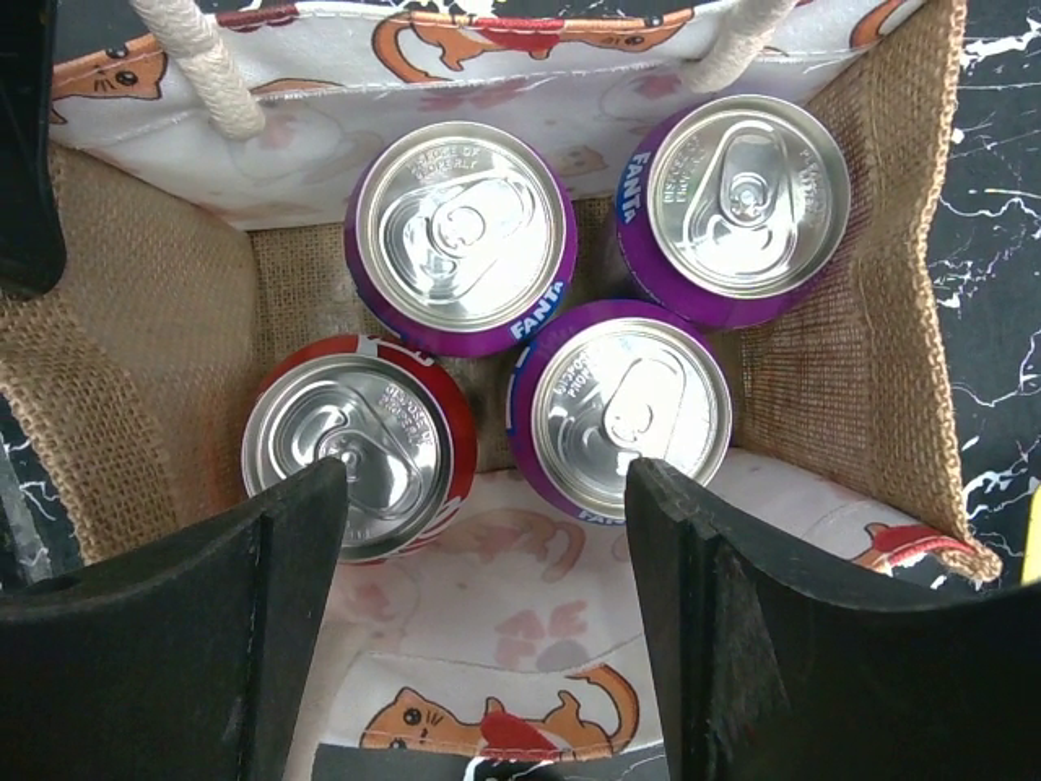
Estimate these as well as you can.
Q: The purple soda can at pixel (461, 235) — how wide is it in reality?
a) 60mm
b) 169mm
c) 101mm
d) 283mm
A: a
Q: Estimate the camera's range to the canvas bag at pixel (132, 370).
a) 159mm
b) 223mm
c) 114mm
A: a
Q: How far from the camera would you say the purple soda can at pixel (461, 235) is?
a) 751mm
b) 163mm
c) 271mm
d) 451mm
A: b
